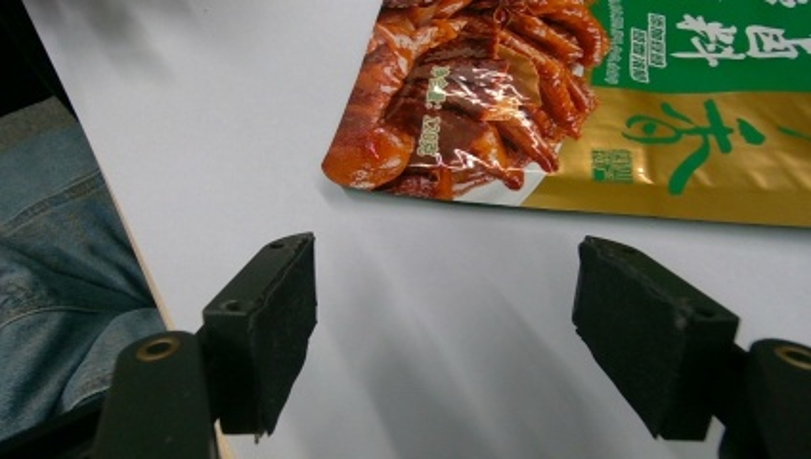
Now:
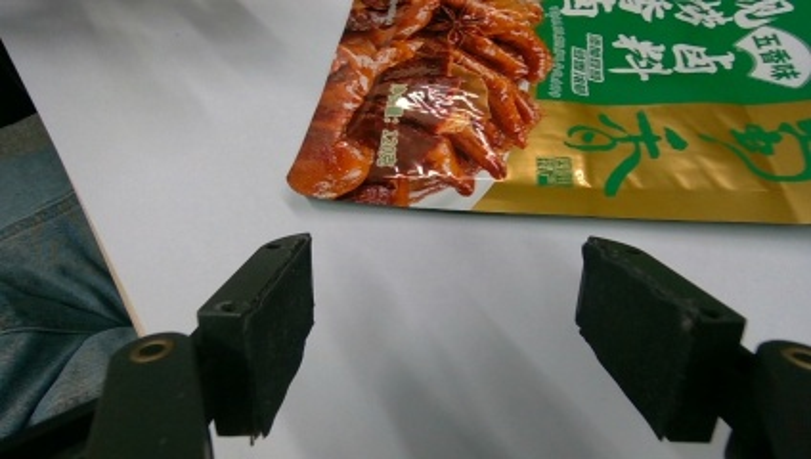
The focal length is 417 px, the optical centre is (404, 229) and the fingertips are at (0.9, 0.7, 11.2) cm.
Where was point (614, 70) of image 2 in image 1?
[678, 54]
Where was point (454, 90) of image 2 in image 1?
[500, 75]
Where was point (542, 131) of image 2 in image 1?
[597, 120]
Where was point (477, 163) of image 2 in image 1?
[526, 154]
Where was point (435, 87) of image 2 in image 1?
[480, 70]
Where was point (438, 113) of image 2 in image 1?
[484, 99]
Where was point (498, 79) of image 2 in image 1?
[549, 62]
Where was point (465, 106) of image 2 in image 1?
[513, 92]
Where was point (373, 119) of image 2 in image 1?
[414, 104]
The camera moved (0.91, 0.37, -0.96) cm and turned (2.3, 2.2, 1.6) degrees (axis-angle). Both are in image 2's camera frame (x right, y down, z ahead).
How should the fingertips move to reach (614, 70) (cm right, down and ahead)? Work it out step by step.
In image 1: (678, 54)
Lens distortion: small
Corrected for the turn = (678, 54) rotated by (-2.3, -2.2, -1.6) degrees = (647, 70)
Disparity in x = 647 − 614 = 33 px
Pixels from centre = 647 − 404 = 243 px
Depth = (focal length × move right − pixels from centre × move ahead) / disparity = (417 × 0.91 − 243 × (-0.96)) / 33 = (379.47 − (-233.28)) / 33 = 612.75 / 33 = 18.6 cm
Right of the camera = (x − centre x) × depth / focal length = (614 − 404) × 18.6 / 417 = 9.4 cm
Down from the camera = (y − centre y) × depth / focal length = (70 − 229) × 18.6 / 417 = -7.1 cm
From the fingertips = (right, down, depth) − fingertips = (9.4, -7.1, 18.6) − (0.9, 0.7, 11.2) = (8.5, -7.8, 7.4) cm
Between the fingers? no
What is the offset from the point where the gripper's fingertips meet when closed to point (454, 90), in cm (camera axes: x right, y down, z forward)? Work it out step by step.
In image 1: (500, 75)
Lens distortion: small
Corrected for the turn = (500, 75) rotated by (-2.3, -2.2, -1.6) degrees = (478, 93)
Disparity in x = 478 − 454 = 24 px
Pixels from centre = 478 − 404 = 74 px
Depth = (focal length × move right − pixels from centre × move ahead) / disparity = (417 × 0.91 − 74 × (-0.96)) / 24 = (379.47 − (-71.04)) / 24 = 450.51 / 24 = 18.8 cm
Right of the camera = (x − centre x) × depth / focal length = (454 − 404) × 18.8 / 417 = 2.3 cm
Down from the camera = (y − centre y) × depth / focal length = (90 − 229) × 18.8 / 417 = -6.3 cm
From the fingertips = (right, down, depth) − fingertips = (2.3, -6.3, 18.8) − (0.9, 0.7, 11.2) = (1.4, -7.0, 7.6) cm
Between the fingers? no
